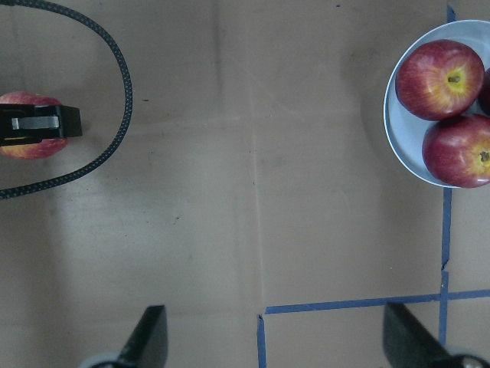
If this photo were rotated 360 degrees, which side would the plate at 406,129 be on, right or left?
1) right 2) left
Answer: 1) right
Should a person facing the camera turn left to look at the apple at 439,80?
1) no 2) yes
Answer: 2) yes
Sweeping right in the camera image, does the gripper travel away from or toward the apple?
1) away from 2) toward
Answer: 2) toward
